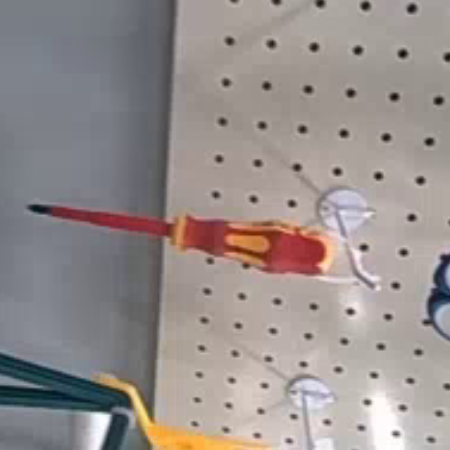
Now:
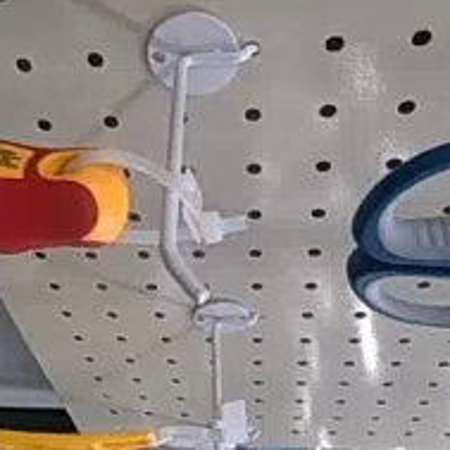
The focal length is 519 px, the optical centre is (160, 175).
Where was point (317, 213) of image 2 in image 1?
[387, 317]
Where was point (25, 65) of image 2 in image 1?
[254, 198]
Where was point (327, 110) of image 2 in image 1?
[403, 252]
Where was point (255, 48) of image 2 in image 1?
[373, 212]
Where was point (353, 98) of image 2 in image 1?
[417, 247]
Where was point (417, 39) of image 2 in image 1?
out of view
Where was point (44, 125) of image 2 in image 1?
hidden
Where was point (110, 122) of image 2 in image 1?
hidden
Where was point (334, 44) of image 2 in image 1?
[412, 217]
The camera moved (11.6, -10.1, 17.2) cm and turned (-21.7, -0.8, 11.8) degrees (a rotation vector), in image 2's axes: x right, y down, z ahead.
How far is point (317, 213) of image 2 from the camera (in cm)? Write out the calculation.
Same point in image 1: (387, 317)
Lens distortion: small
With the camera's turn undone = (387, 317) rotated by (21.7, 0.8, -11.8) degrees = (396, 69)
Parallax in y = 69 - 213 = -144 px
Pixels from centre = 69 - 175 = -106 px
Depth = (focal length · move down - pixels from centre · move ahead) / parallax = (519 · (-10.1) - (-106) · 17.2) / (-144) = (-5241.9 - (-1823.2)) / (-144) = -3418.7 / (-144) = 23.7 cm
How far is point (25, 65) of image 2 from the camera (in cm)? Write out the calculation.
Same point in image 1: (254, 198)
Lens distortion: small
With the camera's turn undone = (254, 198) rotated by (21.7, 0.8, -11.8) degrees = (249, -27)
Parallax in x = 249 - 25 = 224 px
Pixels from centre = 249 - 160 = 89 px
Depth = (focal length · move right - pixels from centre · move ahead) / parallax = (519 · 11.6 - 89 · 17.2) / 224 = (6020.4 - 1530.8) / 224 = 4489.6 / 224 = 20.0 cm
